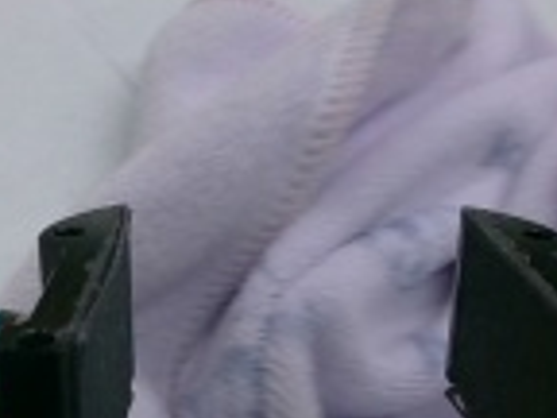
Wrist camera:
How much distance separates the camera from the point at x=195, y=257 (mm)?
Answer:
approx. 127 millimeters
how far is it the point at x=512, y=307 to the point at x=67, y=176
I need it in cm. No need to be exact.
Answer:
approx. 13 centimeters
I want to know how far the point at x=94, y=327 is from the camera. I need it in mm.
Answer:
approx. 78 millimeters
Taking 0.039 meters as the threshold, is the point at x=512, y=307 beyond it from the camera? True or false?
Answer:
true
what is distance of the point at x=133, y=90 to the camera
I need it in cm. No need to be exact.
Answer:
approx. 22 centimeters
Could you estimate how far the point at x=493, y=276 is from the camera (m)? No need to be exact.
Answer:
approx. 0.09 meters
